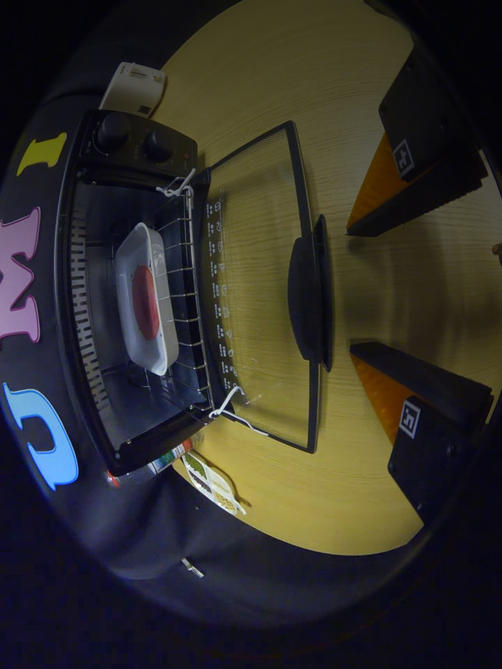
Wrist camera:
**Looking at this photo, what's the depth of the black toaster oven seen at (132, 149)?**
Approximately 12.8 centimeters

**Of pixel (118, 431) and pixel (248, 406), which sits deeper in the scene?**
Pixel (248, 406)

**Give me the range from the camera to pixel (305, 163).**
Approximately 13.9 centimeters

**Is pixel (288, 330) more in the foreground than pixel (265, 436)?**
Yes

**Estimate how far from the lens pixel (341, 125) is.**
Approximately 10.6 centimeters

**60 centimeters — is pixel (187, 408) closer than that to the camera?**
Yes

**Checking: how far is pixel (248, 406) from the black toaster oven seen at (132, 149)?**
Approximately 31.0 centimeters

